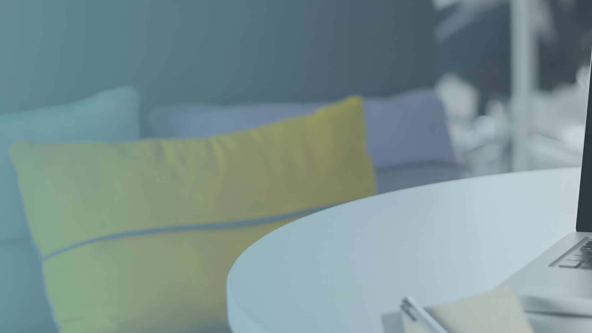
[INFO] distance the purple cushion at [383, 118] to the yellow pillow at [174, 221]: 0.51 m
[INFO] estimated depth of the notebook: 0.86 m
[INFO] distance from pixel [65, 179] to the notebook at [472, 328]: 0.82 m
